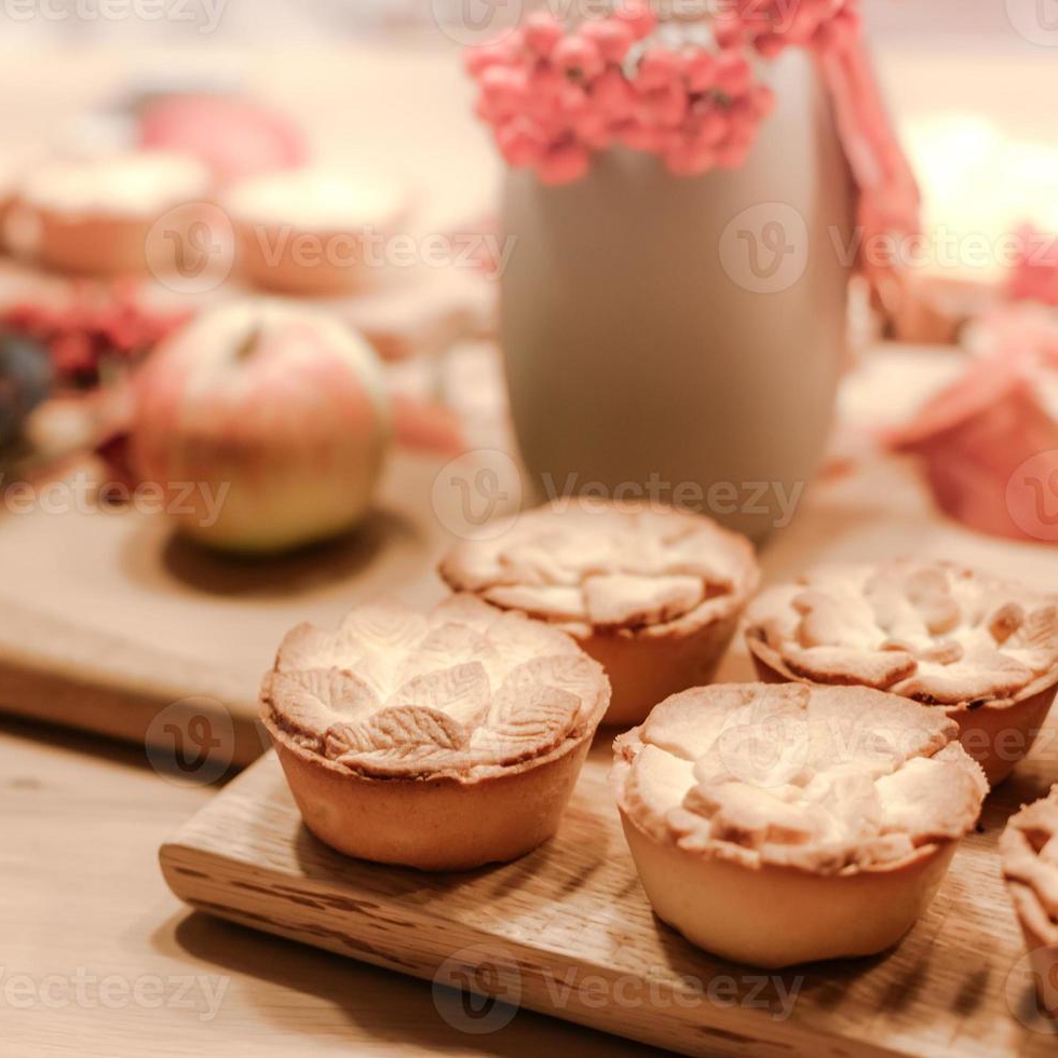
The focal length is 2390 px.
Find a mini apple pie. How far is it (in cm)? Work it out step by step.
Position in the image: (791, 817)
Edge pixels: (623, 817), (979, 814)
Size in pixels = sqrt((979 - 623)**2 + (817 - 814)**2) = 356 px
True size ~ 7.2 cm
Distance = focal length * true size / size in pixels = 2390 * 7.2 / 356 = 48.3 cm
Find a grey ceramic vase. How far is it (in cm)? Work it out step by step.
Position in the image: (687, 320)
Edge pixels: (596, 490), (811, 63)
Size in pixels = sqrt((811 - 596)**2 + (490 - 63)**2) = 478 px
True size ~ 12.6 cm
Distance = focal length * true size / size in pixels = 2390 * 12.6 / 478 = 63.0 cm
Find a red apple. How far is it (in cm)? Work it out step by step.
Position in the image: (261, 425)
Edge pixels: (132, 429), (389, 425)
Size in pixels = sqrt((389 - 132)**2 + (429 - 425)**2) = 257 px
True size ~ 7.1 cm
Distance = focal length * true size / size in pixels = 2390 * 7.1 / 257 = 66.0 cm
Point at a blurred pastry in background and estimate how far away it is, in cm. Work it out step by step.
Position in the image: (105, 212)
Edge pixels: (8, 236), (209, 185)
Size in pixels = sqrt((209 - 8)**2 + (236 - 185)**2) = 207 px
True size ~ 7.6 cm
Distance = focal length * true size / size in pixels = 2390 * 7.6 / 207 = 87.7 cm
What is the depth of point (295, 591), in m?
0.660
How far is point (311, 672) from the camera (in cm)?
52.8
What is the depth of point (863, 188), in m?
0.624
